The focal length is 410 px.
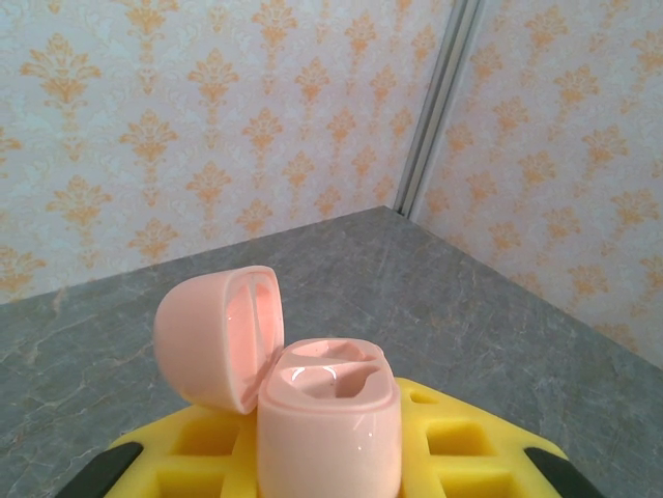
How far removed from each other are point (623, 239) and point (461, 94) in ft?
1.095

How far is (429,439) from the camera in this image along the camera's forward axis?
0.069 metres

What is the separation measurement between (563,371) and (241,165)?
463 mm

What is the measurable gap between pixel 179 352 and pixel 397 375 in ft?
1.275

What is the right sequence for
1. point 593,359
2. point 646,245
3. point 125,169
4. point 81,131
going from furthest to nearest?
point 646,245 > point 593,359 > point 125,169 > point 81,131

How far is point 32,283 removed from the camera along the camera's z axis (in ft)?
1.364

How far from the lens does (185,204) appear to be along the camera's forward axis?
1.618ft

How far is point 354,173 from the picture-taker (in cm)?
68.5

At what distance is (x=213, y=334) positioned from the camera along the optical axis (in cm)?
6.3

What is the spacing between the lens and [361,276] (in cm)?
56.6

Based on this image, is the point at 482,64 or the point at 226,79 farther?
the point at 482,64

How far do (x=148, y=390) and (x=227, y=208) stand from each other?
0.258 metres

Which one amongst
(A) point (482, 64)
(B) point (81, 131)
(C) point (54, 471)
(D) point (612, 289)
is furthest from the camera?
(A) point (482, 64)

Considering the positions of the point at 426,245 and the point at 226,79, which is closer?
the point at 226,79

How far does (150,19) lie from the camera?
1.219 feet

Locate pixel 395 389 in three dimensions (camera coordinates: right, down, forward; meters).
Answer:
(0.011, 0.022, 0.065)

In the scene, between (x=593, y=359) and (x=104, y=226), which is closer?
(x=104, y=226)

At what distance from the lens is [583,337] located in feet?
1.779

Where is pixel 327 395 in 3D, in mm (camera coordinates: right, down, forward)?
(0, 26, 72)

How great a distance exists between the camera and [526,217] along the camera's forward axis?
658mm

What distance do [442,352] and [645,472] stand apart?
0.208 metres

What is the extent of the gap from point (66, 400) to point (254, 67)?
38.2 cm

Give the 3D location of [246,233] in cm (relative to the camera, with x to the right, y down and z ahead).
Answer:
(-11.5, -2.3, 58.3)
